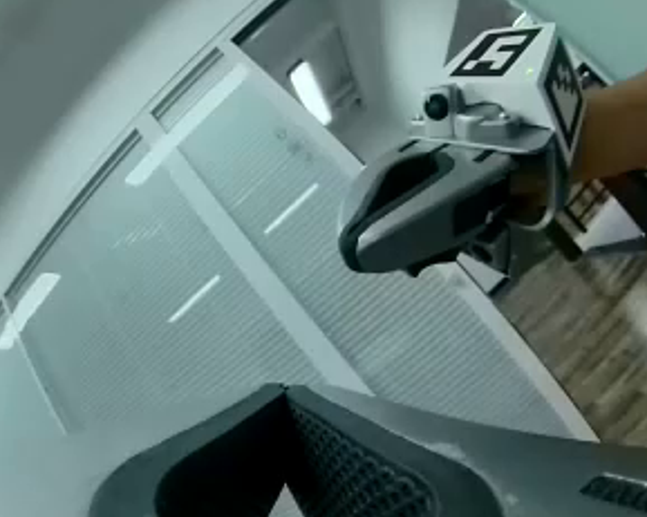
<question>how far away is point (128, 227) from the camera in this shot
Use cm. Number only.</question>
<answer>132.2</answer>
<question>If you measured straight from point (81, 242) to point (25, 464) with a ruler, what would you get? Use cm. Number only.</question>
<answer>145.1</answer>
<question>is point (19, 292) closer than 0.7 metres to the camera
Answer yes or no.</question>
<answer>no</answer>
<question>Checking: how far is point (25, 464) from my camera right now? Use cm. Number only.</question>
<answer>140.4</answer>
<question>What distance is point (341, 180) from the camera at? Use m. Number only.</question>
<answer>1.175</answer>
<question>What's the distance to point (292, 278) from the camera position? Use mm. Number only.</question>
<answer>1193</answer>
